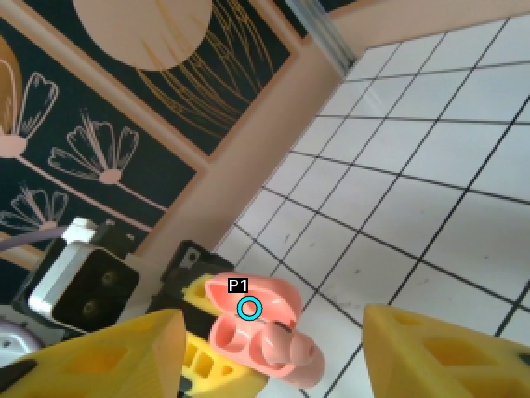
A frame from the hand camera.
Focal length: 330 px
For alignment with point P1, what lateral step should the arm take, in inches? 0.4 inches left, more or less.
